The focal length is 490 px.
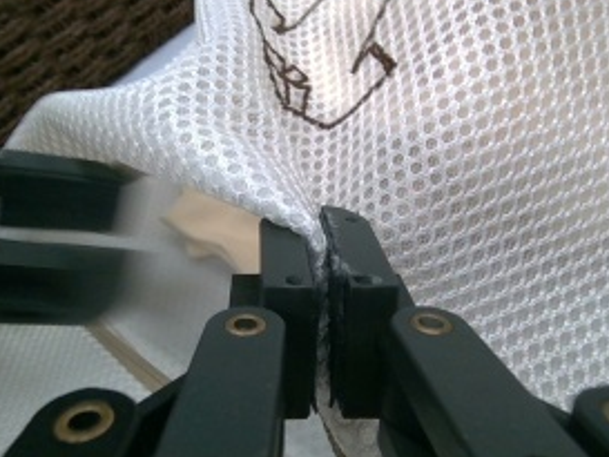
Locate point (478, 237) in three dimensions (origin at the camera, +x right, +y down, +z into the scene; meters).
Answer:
(0.048, 0.003, 0.138)

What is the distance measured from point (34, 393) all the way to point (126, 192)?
0.09 meters

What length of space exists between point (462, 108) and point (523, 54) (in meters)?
0.03

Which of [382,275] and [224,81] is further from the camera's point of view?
[224,81]

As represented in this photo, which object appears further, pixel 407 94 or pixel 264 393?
pixel 407 94

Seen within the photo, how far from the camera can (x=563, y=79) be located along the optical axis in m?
0.15

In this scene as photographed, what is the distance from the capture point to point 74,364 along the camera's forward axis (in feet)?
0.57

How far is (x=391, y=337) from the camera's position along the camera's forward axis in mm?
73

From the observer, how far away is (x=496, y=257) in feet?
0.45

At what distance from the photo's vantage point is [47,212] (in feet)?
0.41

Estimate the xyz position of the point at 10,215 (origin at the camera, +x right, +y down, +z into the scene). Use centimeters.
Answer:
(-7.7, -0.3, 12.2)

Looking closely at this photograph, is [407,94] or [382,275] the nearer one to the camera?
[382,275]

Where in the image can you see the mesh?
(534, 168)

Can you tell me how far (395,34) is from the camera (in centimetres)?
15.9

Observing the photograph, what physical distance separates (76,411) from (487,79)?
0.433ft

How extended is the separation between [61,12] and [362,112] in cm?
18.7

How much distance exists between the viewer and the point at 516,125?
14.1 centimetres

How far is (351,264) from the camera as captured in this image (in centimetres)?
8.3
